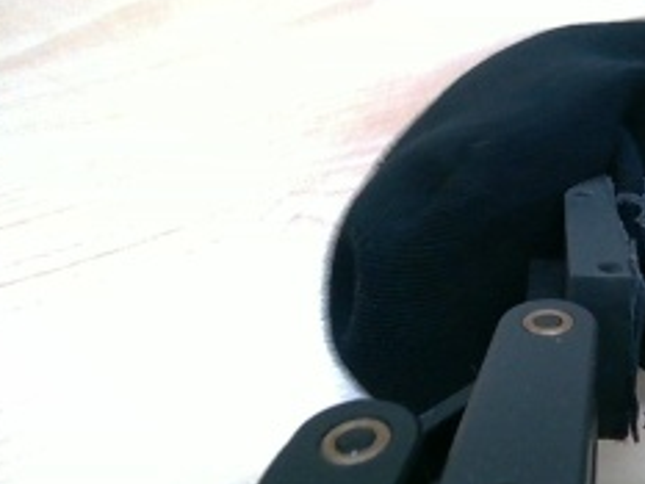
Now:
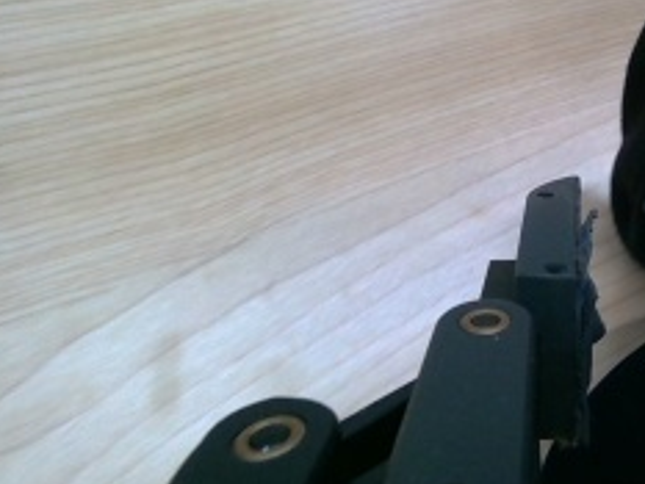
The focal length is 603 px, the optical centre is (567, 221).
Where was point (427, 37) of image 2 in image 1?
out of view
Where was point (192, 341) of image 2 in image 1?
out of view
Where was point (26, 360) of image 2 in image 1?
out of view
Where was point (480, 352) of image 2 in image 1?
on the gripper
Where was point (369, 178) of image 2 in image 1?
out of view
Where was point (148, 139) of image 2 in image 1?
out of view
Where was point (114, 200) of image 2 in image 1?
out of view
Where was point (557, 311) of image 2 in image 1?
on the gripper
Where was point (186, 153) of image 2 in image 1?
out of view
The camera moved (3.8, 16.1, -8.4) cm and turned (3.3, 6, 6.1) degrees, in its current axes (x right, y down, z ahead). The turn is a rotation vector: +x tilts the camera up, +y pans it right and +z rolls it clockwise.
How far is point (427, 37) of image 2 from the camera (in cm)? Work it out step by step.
In image 1: out of view, so can't triangulate
Depth ≈ 17.7 cm
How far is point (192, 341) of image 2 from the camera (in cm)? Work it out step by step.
In image 1: out of view, so can't triangulate
Depth ≈ 13.3 cm
